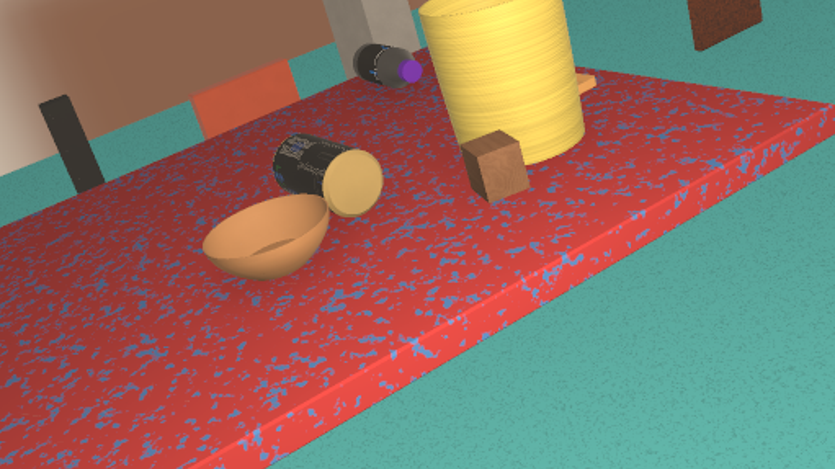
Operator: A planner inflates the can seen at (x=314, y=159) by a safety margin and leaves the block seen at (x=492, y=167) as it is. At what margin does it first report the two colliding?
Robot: 8.2 centimetres
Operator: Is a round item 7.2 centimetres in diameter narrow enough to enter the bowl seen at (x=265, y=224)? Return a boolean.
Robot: true
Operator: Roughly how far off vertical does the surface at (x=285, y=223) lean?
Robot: 40°
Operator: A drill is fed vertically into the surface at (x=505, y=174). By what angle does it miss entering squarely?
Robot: 90°
